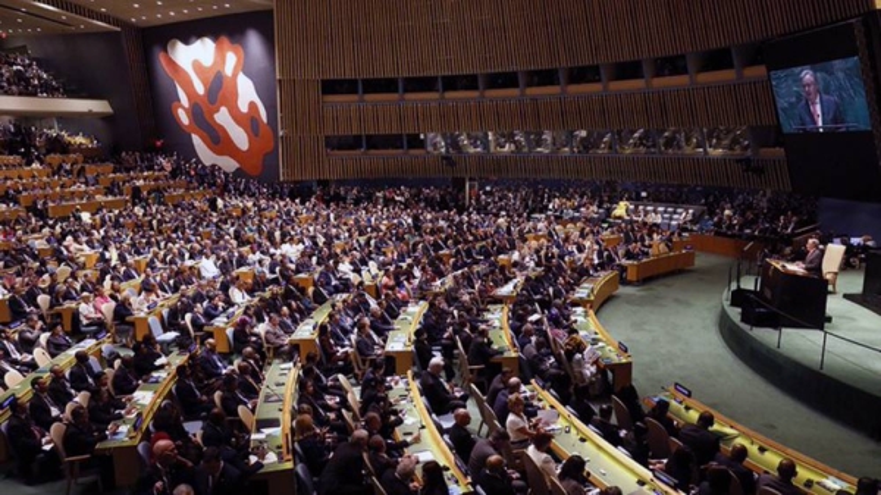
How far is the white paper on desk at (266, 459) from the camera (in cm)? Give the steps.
Edge pixels: (249, 460), (277, 456)
True span ~ 26.0 cm
Apparent span = sqrt((277 - 249)**2 + (460 - 456)**2) = 28 px
Focal length ~ 700 px
Depth = focal length * true span / apparent span = 700 * 26.0 / 28 = 650.0 cm
